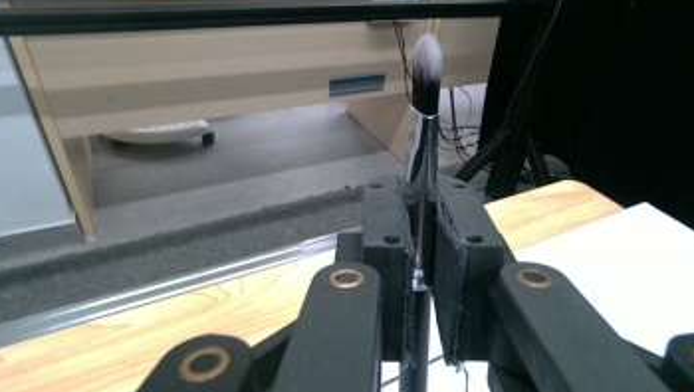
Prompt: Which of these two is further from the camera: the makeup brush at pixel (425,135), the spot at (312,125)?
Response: The spot at (312,125)

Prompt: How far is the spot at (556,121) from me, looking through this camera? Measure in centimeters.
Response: 147.0 centimeters

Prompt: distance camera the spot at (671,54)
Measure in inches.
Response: 43.3 inches

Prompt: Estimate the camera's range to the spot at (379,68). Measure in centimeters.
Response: 148.7 centimeters

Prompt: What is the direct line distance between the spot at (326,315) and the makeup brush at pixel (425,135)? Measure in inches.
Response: 1.8 inches

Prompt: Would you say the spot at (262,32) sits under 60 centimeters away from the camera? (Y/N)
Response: N

